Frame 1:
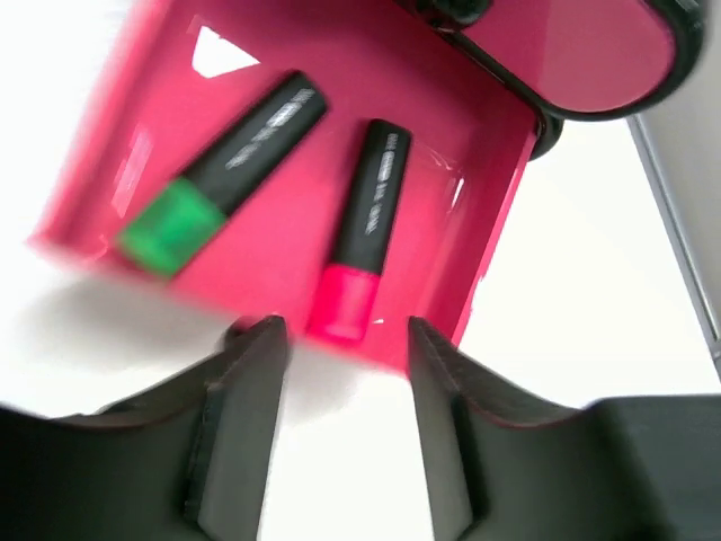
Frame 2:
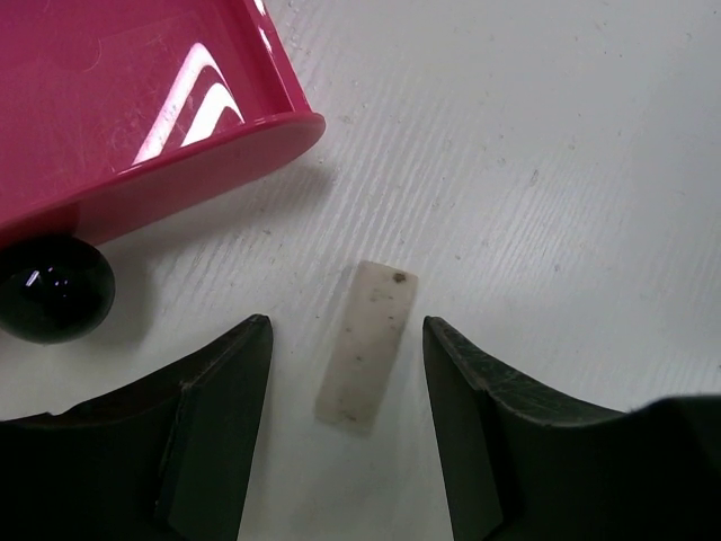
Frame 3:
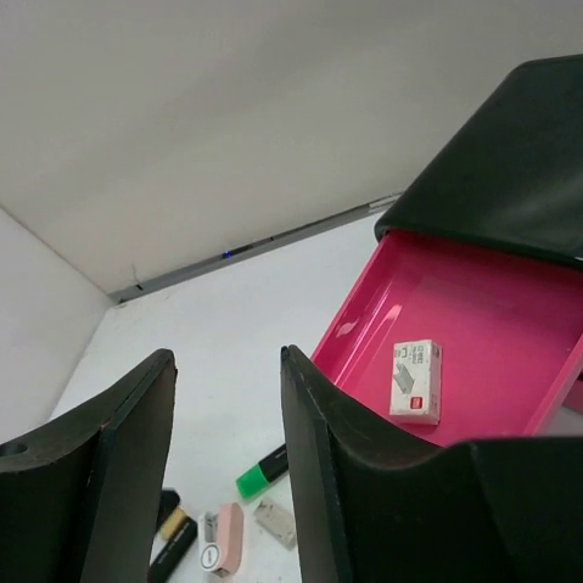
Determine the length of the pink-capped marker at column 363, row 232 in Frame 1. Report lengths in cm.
10.7 cm
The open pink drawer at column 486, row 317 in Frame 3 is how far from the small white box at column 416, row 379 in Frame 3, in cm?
6.4 cm
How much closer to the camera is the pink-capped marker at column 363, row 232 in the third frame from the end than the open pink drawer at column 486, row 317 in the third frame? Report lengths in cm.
12.1 cm
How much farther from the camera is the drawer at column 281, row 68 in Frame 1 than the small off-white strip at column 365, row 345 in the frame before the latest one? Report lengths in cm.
4.0 cm
